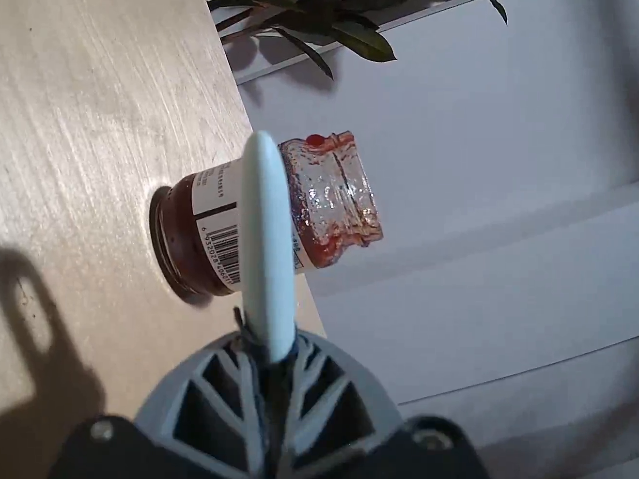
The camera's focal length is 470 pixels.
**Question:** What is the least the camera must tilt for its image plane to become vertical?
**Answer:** 9 deg

